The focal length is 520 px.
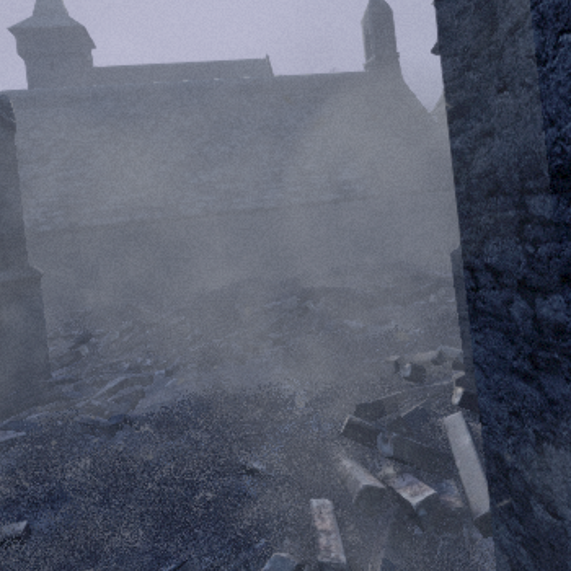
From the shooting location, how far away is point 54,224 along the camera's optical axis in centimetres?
1822

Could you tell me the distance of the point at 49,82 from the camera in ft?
109

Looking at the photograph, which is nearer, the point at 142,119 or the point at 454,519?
the point at 454,519

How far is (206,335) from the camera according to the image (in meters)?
12.2

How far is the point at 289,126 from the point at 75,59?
1934cm

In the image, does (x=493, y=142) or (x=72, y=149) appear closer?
(x=493, y=142)

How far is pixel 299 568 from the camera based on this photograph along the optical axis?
4.42 m

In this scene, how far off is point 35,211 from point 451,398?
53.6ft

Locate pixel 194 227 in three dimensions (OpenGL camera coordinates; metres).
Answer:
(-3.16, 2.21, -18.91)

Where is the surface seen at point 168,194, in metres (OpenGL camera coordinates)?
(-4.19, 3.44, -19.25)

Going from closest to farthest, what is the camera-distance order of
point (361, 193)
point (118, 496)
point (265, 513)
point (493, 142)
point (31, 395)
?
point (493, 142) < point (265, 513) < point (118, 496) < point (31, 395) < point (361, 193)

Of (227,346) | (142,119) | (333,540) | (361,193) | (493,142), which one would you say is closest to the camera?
(493,142)

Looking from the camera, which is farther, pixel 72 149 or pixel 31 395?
pixel 72 149

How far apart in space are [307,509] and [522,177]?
3.92 metres

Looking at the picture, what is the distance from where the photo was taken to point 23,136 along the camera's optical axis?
21.3 metres

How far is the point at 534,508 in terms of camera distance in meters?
2.41

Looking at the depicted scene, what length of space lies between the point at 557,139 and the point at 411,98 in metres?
23.9

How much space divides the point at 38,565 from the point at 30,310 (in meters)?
5.20

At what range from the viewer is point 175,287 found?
19158 millimetres

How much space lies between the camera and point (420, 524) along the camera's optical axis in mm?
4533

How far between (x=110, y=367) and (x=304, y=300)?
464 cm

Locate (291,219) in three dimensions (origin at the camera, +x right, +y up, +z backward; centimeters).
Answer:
(27, 258, -1941)

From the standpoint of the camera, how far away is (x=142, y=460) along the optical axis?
6559 millimetres
